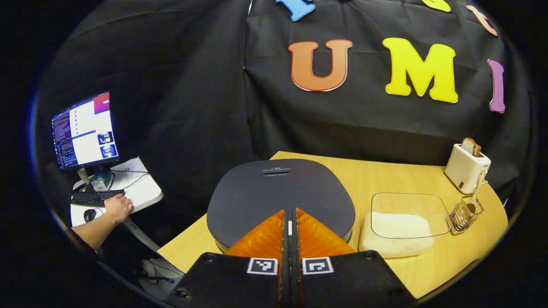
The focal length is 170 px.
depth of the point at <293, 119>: 31 in.
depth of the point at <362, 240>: 11 in.
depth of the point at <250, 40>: 29 in.
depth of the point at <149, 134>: 27 in.
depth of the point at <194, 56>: 26 in.
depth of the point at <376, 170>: 23 in.
